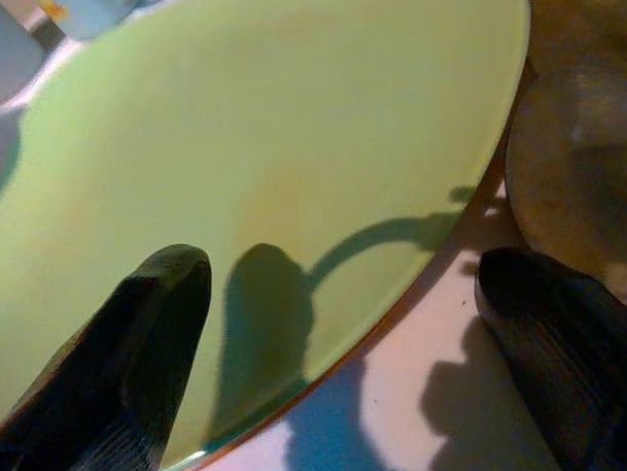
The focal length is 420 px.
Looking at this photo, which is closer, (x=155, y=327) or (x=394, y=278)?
(x=155, y=327)

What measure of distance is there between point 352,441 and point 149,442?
0.163 ft

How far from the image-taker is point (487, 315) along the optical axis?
9.7 cm

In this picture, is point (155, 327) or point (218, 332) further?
point (218, 332)

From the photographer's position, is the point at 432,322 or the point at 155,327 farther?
the point at 432,322

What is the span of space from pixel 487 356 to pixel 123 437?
0.08 metres

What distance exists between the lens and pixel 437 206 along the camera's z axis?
0.10 m

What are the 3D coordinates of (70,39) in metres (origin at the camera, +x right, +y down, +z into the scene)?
(-0.178, -0.143, 0.300)

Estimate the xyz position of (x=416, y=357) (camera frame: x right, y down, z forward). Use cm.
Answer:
(2.5, 3.0, 10.2)

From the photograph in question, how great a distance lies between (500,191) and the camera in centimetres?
11.2

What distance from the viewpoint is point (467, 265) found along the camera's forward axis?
0.10 meters

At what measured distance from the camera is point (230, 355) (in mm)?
103

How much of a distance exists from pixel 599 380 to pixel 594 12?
0.405 feet

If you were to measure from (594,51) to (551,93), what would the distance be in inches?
0.95

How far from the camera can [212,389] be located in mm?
100

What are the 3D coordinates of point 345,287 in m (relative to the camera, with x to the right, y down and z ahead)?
(0.008, 0.012, 0.101)

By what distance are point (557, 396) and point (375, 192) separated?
0.195 ft

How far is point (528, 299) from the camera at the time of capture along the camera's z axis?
3.12 inches

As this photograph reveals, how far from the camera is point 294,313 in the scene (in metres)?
0.10

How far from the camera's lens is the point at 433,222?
10.1cm
